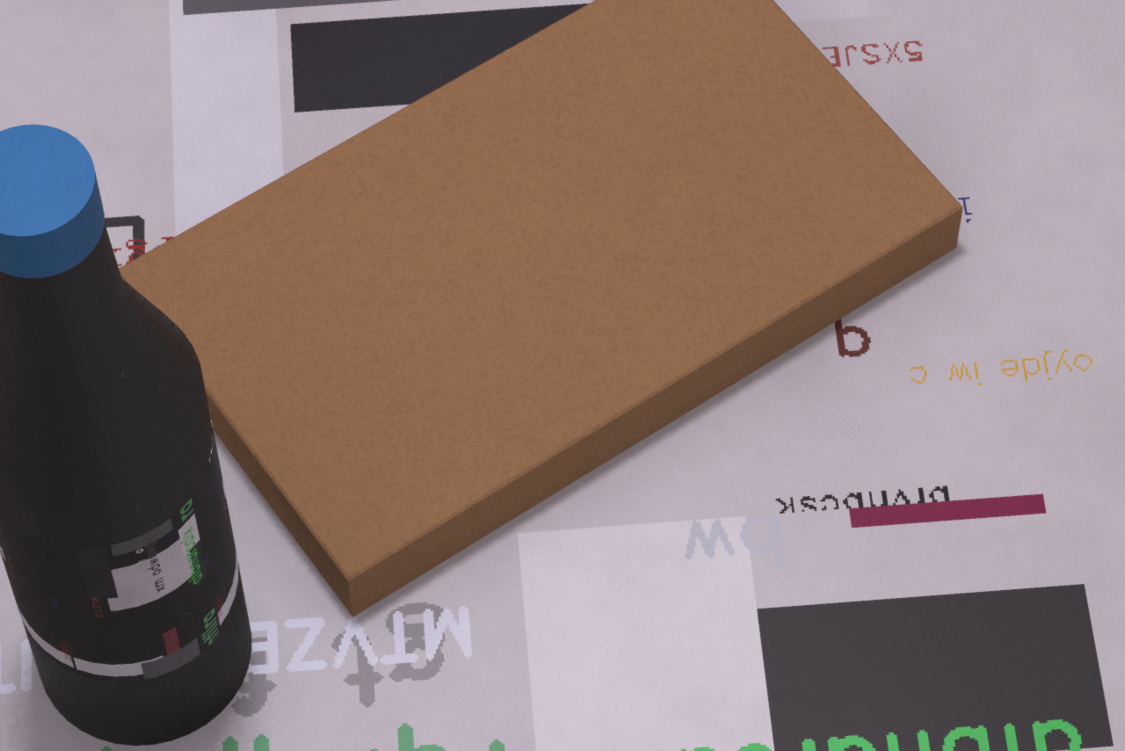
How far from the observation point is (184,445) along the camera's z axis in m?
0.823

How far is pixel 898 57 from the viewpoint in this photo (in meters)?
1.053

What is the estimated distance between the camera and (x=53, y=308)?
77.0cm

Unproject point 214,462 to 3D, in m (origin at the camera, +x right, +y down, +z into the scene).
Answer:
(-0.088, 0.022, 0.854)

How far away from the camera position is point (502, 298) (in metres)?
0.980

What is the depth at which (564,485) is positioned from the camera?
973 millimetres

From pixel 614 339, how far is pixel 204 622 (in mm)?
155

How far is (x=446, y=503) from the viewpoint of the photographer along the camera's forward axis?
946 mm

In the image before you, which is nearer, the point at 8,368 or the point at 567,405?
the point at 8,368

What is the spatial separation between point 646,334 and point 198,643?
0.164 metres

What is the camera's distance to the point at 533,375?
0.967m

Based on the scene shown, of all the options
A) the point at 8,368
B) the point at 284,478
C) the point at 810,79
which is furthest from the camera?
the point at 810,79

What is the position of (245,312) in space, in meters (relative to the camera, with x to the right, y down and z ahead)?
(-0.091, -0.018, 0.979)

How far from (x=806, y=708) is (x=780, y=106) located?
189mm

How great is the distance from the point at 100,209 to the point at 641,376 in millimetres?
245

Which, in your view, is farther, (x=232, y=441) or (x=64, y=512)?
(x=232, y=441)

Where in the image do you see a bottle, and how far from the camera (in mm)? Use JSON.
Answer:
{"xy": [107, 470], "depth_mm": 811}

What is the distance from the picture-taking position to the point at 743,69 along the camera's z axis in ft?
3.353
